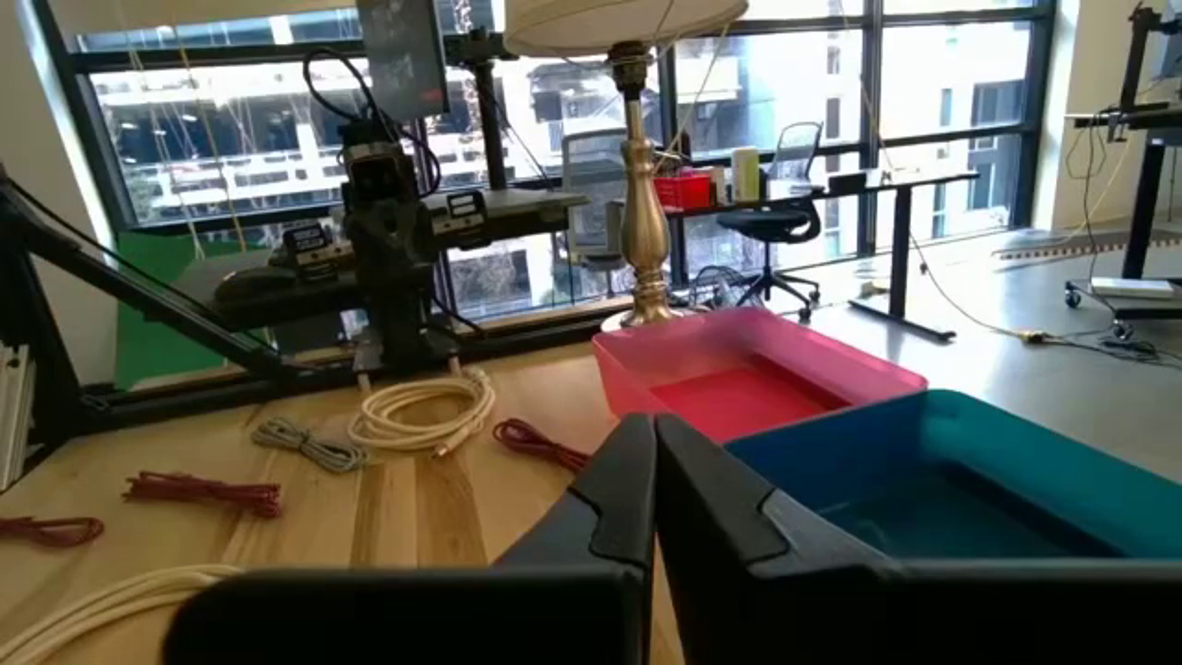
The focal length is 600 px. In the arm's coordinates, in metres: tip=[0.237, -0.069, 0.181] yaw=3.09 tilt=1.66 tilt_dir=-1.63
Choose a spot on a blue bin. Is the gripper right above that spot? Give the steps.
Blue bin: pixel (950, 481)
Where the gripper would land: below the image
Error right in the image ≈ 0.207 m
Error up in the image ≈ 0.261 m
Image right, in the arm's axes = (cos(yaw), sin(yaw)) = (cos(3.09), sin(3.09)) = (-0.999, 0.052)
Image up, in the arm's axes = (-sin(yaw), cos(yaw)) = (-0.052, -0.999)
Move = error right * image right + error up * image up = 0.207 * (-0.999, 0.052) + 0.261 * (-0.052, -0.999) = (-0.220, -0.250) m
Target = tip + move = (0.237, -0.069) + (-0.220, -0.250) = (0.017, -0.319) m
Distance to move = sqrt((-0.220)^2 + (-0.250)^2) = 0.333 m
Lined up (within 0.02 m)? 0.333 >= 0.02, so no
